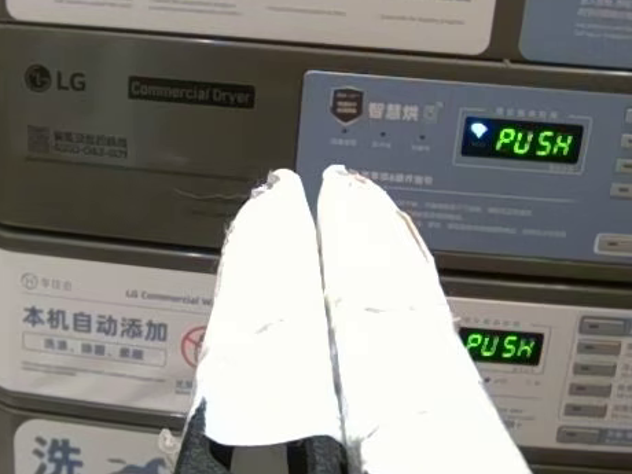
Question: i need the depth for the surface at (183, 21)
Roughly is fine. Answer in a sentence.
Answer: The camera is 52 cm from the surface at (183, 21).

Question: Give the depth of the surface at (247, 39) relative to the camera. Roughly is fine. Tell me briefly.
Answer: Looks like 52 cm.

Question: Say the depth of the surface at (238, 40). Roughly is fine. Answer in a sentence.
Answer: It's about 52 cm away.

Question: Which is closer to where the photo was taken from, the surface at (66, 441) or the surface at (125, 74)? Tell me briefly.
Answer: The surface at (125, 74), by the look of it.

Question: How far is the surface at (114, 400) from where the picture was taken? Roughly is fine. Answer in a sentence.
Answer: The camera is 61 cm from the surface at (114, 400).

Question: How far from the camera would you say the surface at (447, 26) is? Roughly is fine. Tell me briefly.
Answer: 52 cm, roughly.

